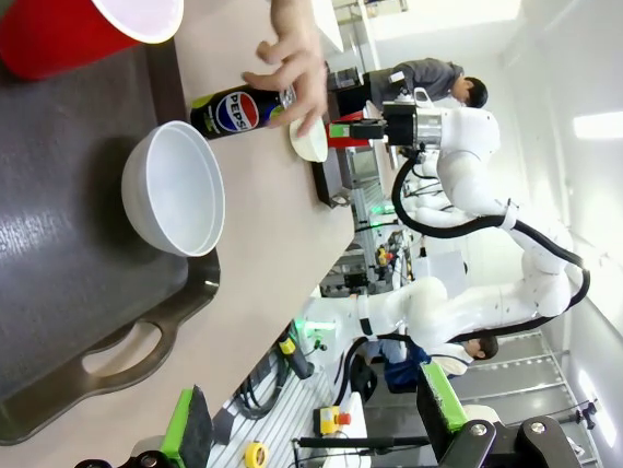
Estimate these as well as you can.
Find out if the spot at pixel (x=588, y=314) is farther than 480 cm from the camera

no

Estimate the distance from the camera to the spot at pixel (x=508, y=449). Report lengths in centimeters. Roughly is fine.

8 cm

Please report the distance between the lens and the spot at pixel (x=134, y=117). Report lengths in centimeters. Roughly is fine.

34 cm

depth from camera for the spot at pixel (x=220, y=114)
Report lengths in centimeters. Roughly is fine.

41 cm

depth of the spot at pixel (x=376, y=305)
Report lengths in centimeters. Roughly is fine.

106 cm

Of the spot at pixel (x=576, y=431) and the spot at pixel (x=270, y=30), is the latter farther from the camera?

no

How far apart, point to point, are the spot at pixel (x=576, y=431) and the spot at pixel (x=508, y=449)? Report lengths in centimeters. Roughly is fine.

454 cm

